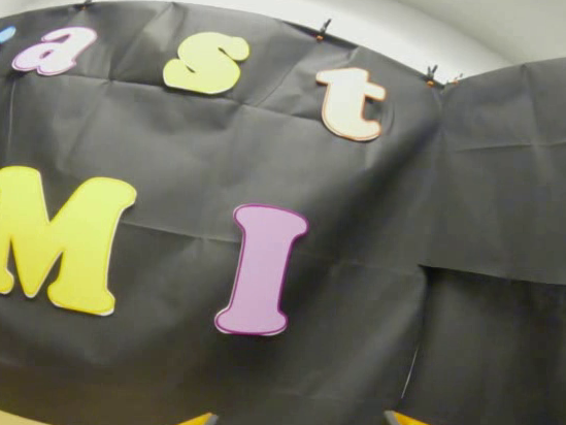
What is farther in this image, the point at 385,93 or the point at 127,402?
the point at 385,93

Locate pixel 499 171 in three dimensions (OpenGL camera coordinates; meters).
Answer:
(0.542, 0.150, -0.714)

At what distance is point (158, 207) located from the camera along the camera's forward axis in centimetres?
70.5

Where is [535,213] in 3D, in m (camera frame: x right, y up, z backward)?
(0.566, 0.036, -0.595)

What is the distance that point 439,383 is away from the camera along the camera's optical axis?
662 millimetres

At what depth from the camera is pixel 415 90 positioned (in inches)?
37.88

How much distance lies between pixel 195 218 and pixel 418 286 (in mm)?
606

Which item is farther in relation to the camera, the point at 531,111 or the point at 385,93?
the point at 385,93

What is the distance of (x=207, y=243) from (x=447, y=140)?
757mm

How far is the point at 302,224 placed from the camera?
2.477 ft

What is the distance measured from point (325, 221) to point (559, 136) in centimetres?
65.1

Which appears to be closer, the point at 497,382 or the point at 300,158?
the point at 497,382

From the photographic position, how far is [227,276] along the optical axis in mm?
708

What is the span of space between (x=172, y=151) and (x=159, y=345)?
1.648 feet

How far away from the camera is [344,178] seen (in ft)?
2.672

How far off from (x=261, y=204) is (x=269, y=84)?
1.314 feet

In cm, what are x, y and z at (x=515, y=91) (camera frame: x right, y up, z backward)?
(63.5, 44.3, -71.7)

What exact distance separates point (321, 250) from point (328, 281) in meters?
0.087

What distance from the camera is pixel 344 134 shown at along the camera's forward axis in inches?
33.66

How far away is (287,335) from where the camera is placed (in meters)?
0.719

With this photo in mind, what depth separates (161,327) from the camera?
64.4 cm
